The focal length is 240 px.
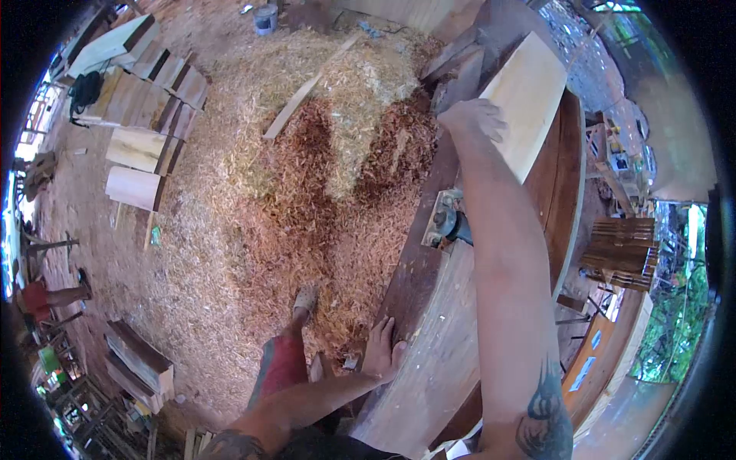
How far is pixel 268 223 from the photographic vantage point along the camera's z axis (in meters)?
0.900

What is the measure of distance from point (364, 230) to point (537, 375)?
33.20 inches

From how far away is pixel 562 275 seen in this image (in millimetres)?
438

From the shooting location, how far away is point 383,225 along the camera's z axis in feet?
2.976

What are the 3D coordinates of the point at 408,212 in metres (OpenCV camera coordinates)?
(0.178, -0.118, 0.908)

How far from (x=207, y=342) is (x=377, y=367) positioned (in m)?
1.243

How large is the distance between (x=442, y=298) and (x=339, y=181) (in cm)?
55.5

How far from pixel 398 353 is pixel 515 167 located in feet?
1.637

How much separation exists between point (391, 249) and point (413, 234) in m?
0.247

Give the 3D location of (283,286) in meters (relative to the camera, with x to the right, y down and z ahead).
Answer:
(-0.404, 0.222, 1.143)

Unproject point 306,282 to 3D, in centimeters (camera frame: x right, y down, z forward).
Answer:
(-27.2, 19.3, 110.4)

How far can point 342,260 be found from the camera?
105.8 cm

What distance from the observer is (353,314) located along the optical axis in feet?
3.429

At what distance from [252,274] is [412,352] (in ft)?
2.884

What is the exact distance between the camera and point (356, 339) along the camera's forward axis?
3.343 ft

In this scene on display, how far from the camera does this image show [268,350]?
72.8 cm

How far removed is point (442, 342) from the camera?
520mm

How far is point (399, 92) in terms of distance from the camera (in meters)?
0.790
